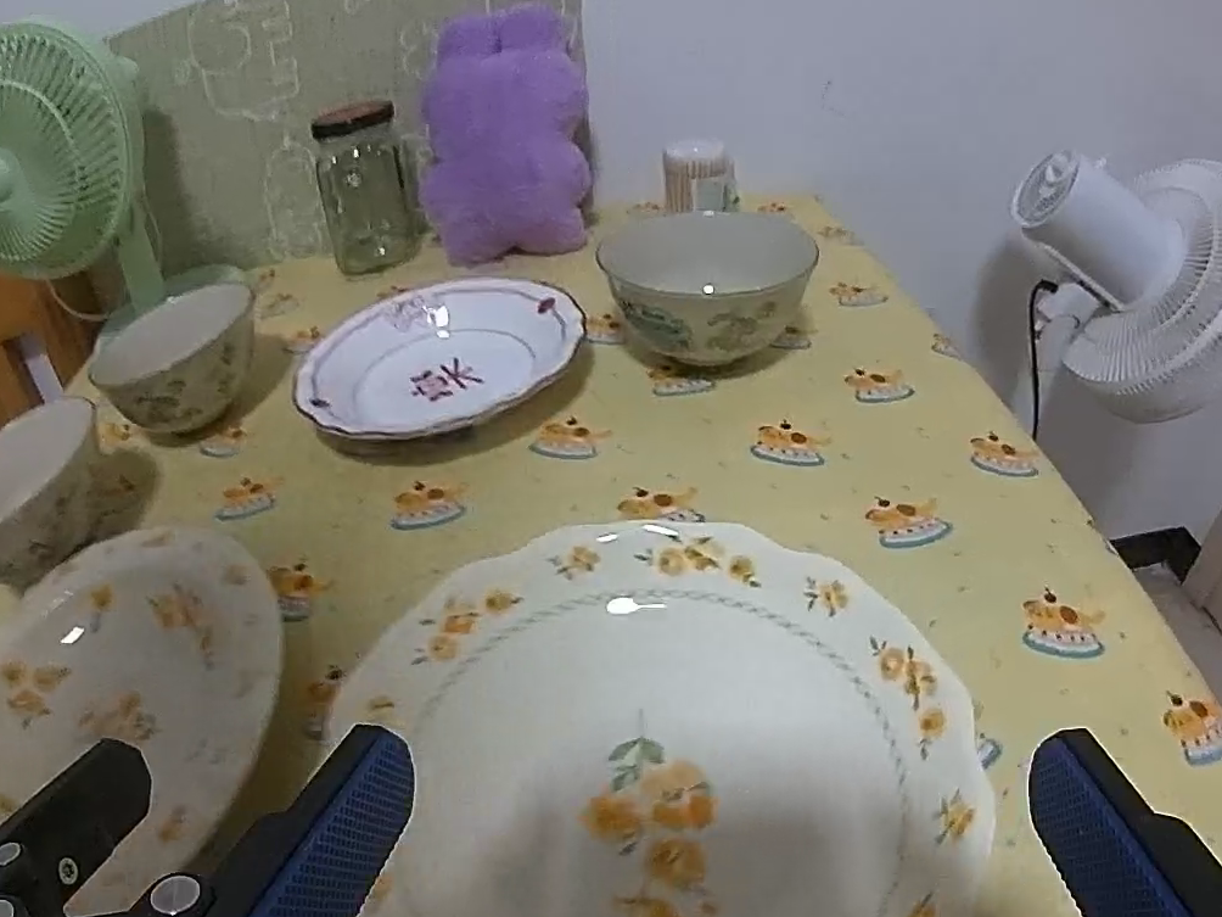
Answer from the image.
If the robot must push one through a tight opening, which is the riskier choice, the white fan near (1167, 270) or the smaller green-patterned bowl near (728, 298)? the white fan
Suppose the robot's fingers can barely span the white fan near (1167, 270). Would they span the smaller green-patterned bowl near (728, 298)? yes
